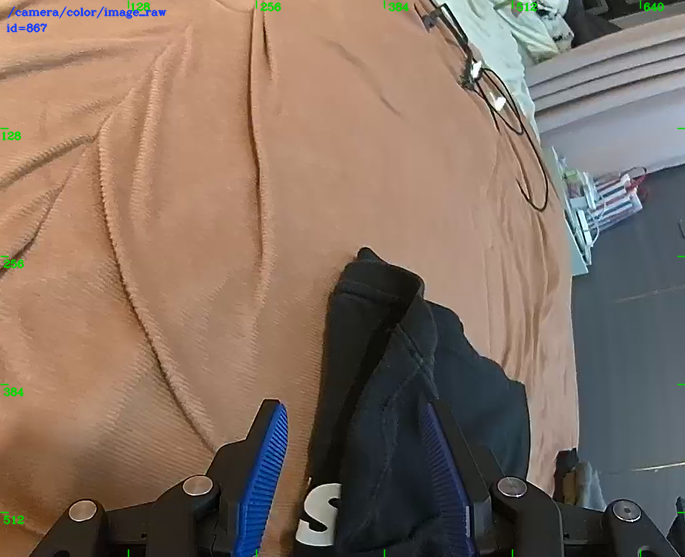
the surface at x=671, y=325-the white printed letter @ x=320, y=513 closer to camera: The white printed letter @ x=320, y=513.
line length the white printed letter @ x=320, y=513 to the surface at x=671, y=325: 1.661 m.
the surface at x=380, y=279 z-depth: 0.223 m.
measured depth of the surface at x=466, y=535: 0.061 m.
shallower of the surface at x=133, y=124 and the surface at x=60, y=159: The surface at x=60, y=159.
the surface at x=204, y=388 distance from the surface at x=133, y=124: 0.122 m.
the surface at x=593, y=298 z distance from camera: 1.455 m.
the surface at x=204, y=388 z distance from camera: 0.151 m.
